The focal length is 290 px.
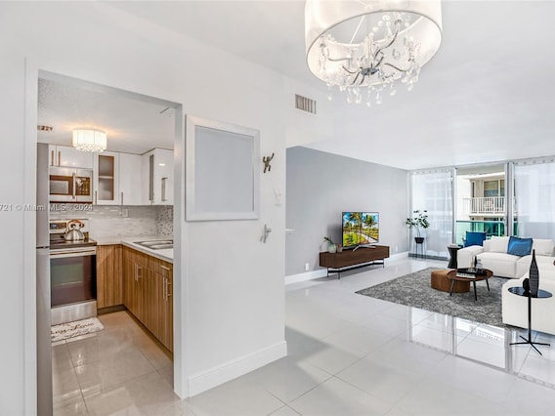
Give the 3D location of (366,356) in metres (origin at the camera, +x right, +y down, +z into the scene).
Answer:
(0.81, 1.35, 2.62)

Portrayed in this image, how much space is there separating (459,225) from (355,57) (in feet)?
27.9

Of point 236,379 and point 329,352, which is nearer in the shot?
point 236,379

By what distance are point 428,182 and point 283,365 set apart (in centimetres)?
759

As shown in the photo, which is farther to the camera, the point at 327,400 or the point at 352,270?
the point at 352,270

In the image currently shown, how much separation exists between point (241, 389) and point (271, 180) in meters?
1.65

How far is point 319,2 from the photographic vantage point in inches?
51.1

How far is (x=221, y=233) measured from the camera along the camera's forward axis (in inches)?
88.5

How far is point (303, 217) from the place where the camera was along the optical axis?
18.3 feet

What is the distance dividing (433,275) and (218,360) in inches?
162

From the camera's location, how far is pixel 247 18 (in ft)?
6.09

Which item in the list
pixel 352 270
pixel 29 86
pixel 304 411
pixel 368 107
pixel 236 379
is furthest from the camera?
pixel 352 270

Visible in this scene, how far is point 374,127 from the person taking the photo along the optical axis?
4232 millimetres

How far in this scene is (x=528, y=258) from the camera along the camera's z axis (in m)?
5.41

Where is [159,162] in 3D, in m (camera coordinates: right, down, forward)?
(-1.68, -0.65, 4.17)

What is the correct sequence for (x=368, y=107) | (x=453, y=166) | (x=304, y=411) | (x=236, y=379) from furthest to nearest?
(x=453, y=166), (x=368, y=107), (x=236, y=379), (x=304, y=411)

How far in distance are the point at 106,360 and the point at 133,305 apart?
3.17 ft

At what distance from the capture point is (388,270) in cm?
643

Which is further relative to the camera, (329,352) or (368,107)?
(368,107)

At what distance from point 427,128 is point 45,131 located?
492cm

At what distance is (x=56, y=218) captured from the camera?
13.1ft

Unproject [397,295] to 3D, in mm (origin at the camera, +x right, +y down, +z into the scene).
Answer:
(1888, 1379, 4555)

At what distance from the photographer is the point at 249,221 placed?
242 cm
